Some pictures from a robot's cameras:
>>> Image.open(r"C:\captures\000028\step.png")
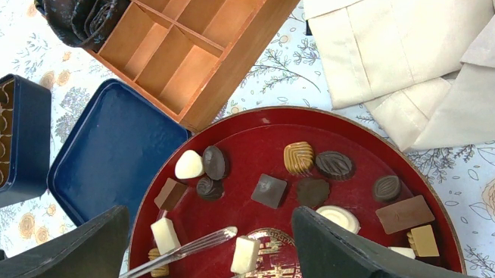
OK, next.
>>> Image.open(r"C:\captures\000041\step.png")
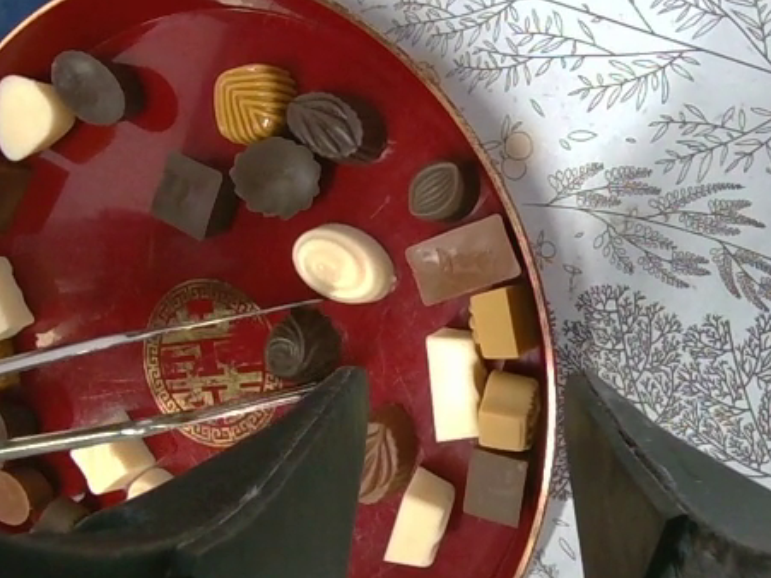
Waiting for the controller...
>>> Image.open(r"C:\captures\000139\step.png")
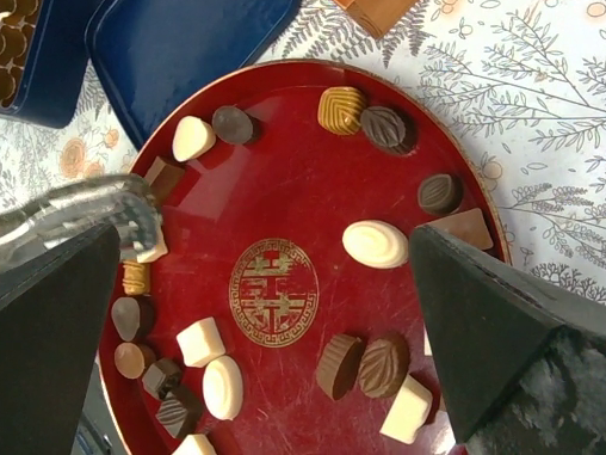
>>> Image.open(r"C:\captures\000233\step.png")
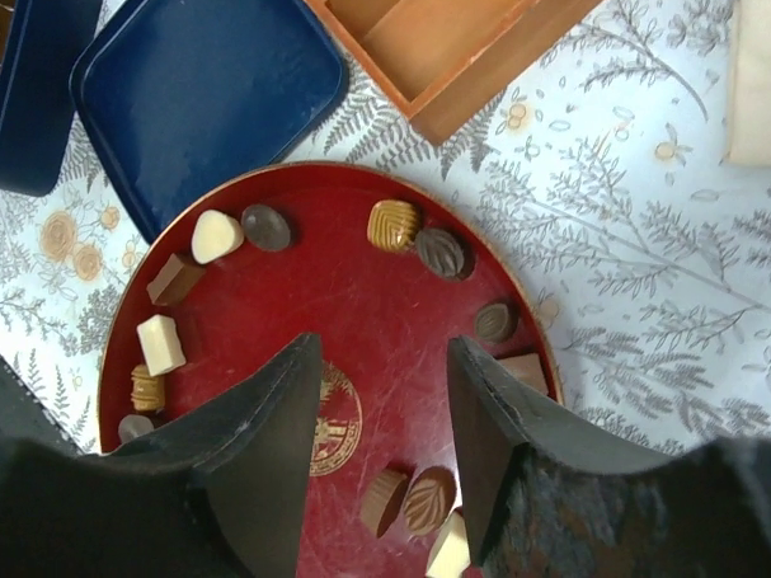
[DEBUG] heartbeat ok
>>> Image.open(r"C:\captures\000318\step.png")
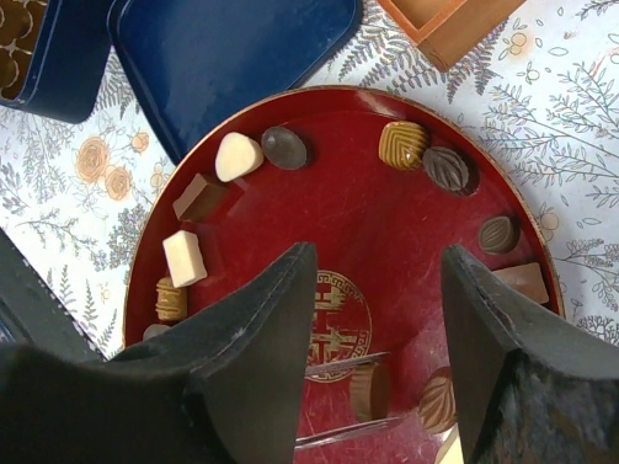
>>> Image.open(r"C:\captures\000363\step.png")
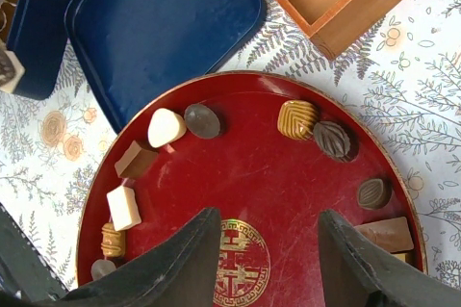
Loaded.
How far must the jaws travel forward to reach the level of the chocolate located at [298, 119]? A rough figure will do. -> approx. 0.14m
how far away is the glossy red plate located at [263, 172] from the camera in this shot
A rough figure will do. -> approx. 0.33m
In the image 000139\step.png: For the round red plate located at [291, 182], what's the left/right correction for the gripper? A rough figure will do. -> 0.02m to the right
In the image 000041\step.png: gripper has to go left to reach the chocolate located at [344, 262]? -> yep
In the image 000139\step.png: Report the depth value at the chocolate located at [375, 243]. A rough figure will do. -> approx. 0.29m
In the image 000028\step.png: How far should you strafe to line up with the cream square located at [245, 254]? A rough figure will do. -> 0.03m to the right
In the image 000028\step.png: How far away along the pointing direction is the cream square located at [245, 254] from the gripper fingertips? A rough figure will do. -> approx. 0.06m
